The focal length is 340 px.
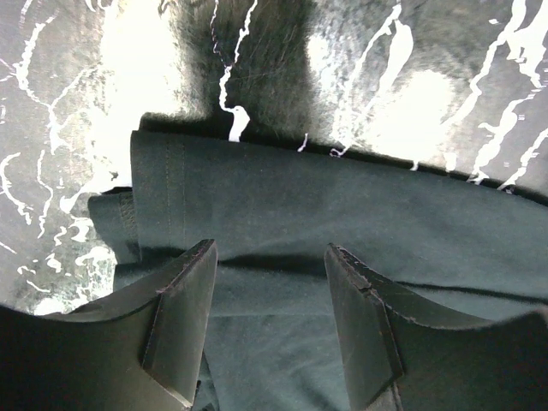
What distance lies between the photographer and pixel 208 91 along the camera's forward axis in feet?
0.453

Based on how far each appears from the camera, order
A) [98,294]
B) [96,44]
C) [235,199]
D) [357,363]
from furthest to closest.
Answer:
[98,294] → [235,199] → [96,44] → [357,363]

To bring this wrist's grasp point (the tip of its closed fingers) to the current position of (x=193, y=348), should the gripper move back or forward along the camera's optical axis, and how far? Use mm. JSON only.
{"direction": "back", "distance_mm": 38}

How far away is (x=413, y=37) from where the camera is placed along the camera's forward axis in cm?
13.4

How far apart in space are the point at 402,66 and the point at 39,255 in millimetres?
205

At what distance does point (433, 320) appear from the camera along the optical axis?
0.068 m

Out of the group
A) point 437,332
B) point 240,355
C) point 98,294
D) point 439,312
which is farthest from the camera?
point 240,355

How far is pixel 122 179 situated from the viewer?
6.20 inches

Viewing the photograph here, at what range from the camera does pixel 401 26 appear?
13.1 centimetres

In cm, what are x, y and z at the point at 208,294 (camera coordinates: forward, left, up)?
(13.4, 2.7, -3.5)

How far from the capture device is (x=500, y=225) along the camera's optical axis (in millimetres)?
190

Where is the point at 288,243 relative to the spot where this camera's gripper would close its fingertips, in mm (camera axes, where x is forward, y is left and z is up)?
(27, -9, 1)

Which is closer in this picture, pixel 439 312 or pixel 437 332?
pixel 437 332

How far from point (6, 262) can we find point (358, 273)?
0.188 meters

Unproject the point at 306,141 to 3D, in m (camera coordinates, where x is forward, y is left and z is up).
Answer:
(0.156, -0.015, 0.031)

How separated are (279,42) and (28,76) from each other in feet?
0.321

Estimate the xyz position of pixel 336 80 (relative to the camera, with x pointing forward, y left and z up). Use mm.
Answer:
(141, -26, 54)

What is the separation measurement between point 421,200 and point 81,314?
157 millimetres

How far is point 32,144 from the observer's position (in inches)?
5.63

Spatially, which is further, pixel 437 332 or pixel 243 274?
pixel 243 274

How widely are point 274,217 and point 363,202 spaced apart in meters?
0.045

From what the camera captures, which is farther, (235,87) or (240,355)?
(240,355)

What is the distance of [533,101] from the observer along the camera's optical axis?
156mm

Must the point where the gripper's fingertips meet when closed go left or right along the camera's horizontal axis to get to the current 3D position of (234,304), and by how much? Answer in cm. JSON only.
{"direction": "left", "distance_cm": 2.0}

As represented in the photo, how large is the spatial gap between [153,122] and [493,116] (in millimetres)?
158

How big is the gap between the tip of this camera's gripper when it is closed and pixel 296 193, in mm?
31

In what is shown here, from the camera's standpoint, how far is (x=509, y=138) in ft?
0.546
